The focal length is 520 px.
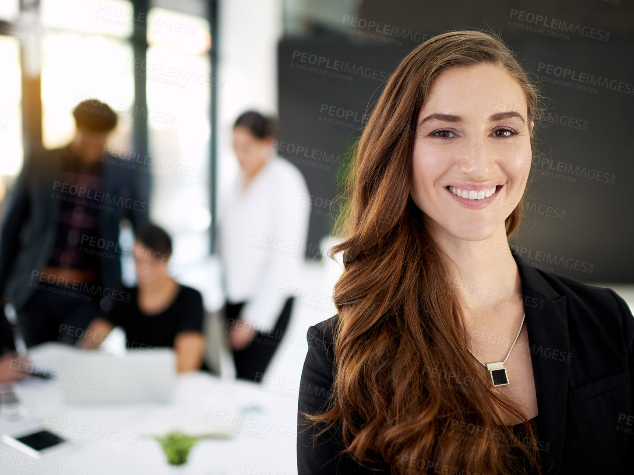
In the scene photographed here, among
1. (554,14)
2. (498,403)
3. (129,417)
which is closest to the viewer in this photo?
(498,403)

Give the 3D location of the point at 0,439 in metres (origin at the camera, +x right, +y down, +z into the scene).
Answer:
(-1.34, 0.85, 2.20)

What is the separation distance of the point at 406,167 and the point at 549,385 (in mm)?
650

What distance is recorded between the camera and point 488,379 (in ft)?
4.33

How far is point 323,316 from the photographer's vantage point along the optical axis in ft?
18.7

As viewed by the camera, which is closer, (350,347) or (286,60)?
(350,347)

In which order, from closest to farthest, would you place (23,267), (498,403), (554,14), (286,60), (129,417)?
(498,403), (129,417), (23,267), (554,14), (286,60)

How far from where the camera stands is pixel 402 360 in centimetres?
127

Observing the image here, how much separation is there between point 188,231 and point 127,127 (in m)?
1.72

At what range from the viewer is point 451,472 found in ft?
3.86

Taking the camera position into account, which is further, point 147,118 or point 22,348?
point 147,118

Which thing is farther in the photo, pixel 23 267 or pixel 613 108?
pixel 613 108

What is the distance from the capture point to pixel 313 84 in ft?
22.6

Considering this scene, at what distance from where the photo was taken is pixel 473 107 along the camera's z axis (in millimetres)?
1256

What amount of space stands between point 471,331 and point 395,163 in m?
0.50

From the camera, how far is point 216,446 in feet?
6.91

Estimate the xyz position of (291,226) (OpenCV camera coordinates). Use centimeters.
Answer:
(-17, -7, 356)

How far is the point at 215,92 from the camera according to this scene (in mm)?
7374

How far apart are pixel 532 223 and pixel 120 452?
5.32m

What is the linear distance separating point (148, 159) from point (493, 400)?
20.4 feet

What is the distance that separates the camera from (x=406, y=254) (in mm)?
1415

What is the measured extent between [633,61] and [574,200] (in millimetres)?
1599

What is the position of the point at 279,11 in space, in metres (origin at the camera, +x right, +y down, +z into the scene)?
(-0.50, -3.01, 6.86)
